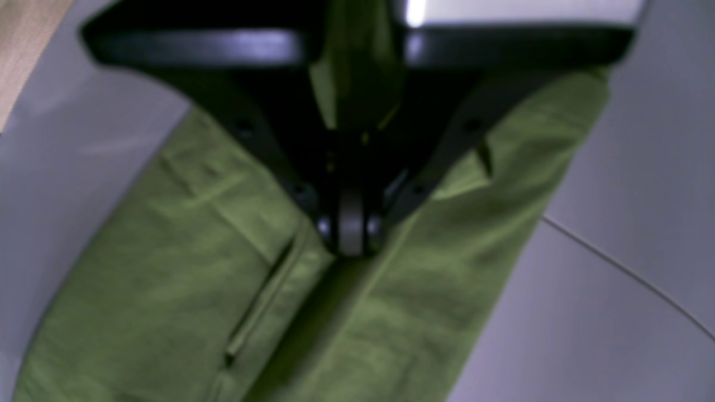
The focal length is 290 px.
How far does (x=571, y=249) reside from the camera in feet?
0.41

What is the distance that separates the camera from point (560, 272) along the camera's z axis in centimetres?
12.4

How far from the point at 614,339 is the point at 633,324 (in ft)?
0.03

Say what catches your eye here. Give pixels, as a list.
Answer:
- T-shirt (184, 268)

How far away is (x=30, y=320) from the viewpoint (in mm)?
127

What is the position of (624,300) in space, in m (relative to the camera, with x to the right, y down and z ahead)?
(0.110, 0.041, 0.122)

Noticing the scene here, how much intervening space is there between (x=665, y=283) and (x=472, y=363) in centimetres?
8.7

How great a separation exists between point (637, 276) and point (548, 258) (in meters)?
0.04

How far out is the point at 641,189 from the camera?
4.88 inches

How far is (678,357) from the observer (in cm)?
12.1

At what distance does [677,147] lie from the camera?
4.90 inches

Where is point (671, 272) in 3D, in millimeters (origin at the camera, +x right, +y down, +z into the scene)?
(132, 31, 122)

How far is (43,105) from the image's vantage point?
0.417 ft

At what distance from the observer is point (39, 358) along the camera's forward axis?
0.13 metres

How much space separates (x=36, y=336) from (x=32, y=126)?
0.306 feet
